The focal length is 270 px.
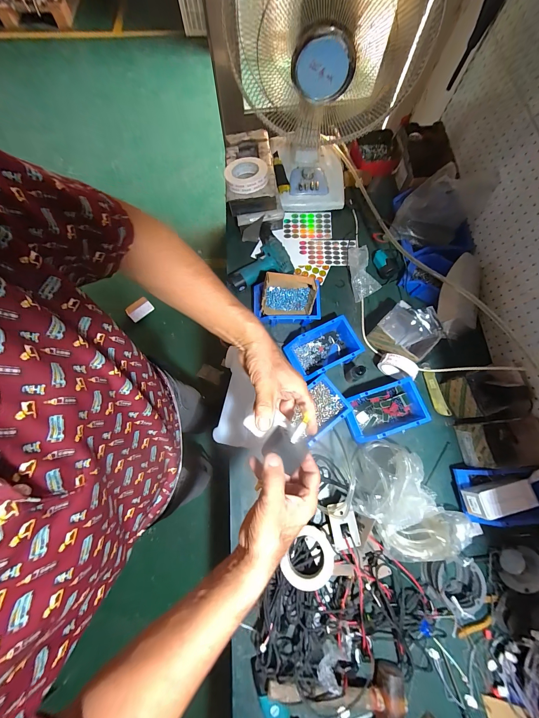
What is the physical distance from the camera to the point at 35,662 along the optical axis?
21.9 cm

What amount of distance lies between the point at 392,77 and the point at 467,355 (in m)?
1.404

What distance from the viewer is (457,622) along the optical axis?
1.970ft

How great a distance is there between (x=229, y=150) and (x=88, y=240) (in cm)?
80.7

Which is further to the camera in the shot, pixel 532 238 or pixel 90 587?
pixel 532 238

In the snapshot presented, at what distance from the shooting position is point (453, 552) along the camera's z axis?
1.855ft

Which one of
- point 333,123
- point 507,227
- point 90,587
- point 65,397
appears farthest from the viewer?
point 333,123

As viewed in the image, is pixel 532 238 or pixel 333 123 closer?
pixel 532 238

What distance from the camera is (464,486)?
644mm

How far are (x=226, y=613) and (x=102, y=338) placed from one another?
32.0 cm

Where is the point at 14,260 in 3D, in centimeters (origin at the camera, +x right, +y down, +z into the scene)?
(-18.3, -7.2, 19.6)

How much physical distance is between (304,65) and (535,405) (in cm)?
91.1

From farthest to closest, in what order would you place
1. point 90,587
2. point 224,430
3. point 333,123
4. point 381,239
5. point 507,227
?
point 381,239
point 333,123
point 507,227
point 224,430
point 90,587

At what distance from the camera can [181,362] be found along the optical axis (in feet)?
5.251

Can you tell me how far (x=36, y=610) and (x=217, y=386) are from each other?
1.262 meters

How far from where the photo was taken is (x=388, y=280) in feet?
2.664

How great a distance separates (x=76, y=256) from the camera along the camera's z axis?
27.1 centimetres

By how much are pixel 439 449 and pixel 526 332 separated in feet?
1.166

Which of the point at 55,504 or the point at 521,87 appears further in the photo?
the point at 521,87

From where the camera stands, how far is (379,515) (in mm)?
548

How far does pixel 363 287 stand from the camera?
797 mm

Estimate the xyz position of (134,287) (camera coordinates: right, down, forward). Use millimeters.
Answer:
(-716, -393, 1443)

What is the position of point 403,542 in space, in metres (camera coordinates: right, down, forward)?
(0.288, 0.388, 0.588)
